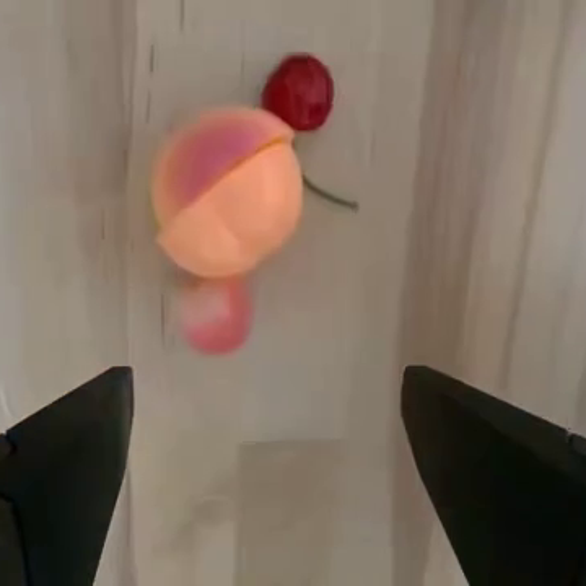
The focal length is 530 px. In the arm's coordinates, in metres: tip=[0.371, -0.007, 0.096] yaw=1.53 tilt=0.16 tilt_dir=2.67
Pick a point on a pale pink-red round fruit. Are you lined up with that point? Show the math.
Pale pink-red round fruit: at (214, 300)
Going straight down, the gripper lands at: (239, 293)
Gap right in the image ≈ -0.009 m
Gap up in the image ≈ -0.002 m
Image right, in the arm's axes = (cos(yaw), sin(yaw)) = (cos(1.53), sin(1.53)) = (0.041, 0.999)
Image up, in the arm's axes = (-sin(yaw), cos(yaw)) = (-0.999, 0.041)
Move = gap right · image right + gap up · image up = -0.009 · (0.041, 0.999) + (-0.002) · (-0.999, 0.041) = (0.002, -0.009) m
New position = tip + move = (0.371, -0.007) + (0.002, -0.009) = (0.373, -0.016) m
Length of the move = √(0.002² + (-0.009)²) = 0.009 m
Lined up (within 0.02 m)? 0.009 < 0.02, so yes
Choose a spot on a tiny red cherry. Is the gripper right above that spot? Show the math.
Tiny red cherry: at (300, 83)
Going straight down, the gripper lands at: (239, 293)
Gap right in the image ≈ 0.020 m
Gap up in the image ≈ 0.074 m
Image right, in the arm's axes = (cos(yaw), sin(yaw)) = (cos(1.53), sin(1.53)) = (0.041, 0.999)
Image up, in the arm's axes = (-sin(yaw), cos(yaw)) = (-0.999, 0.041)
Move = gap right · image right + gap up · image up = 0.020 · (0.041, 0.999) + 0.074 · (-0.999, 0.041) = (-0.073, 0.023) m
New position = tip + move = (0.371, -0.007) + (-0.073, 0.023) = (0.298, 0.016) m
Length of the move = √((-0.073)² + 0.023²) = 0.077 m
Lined up (within 0.02 m)? 0.077 ≥ 0.02, so no
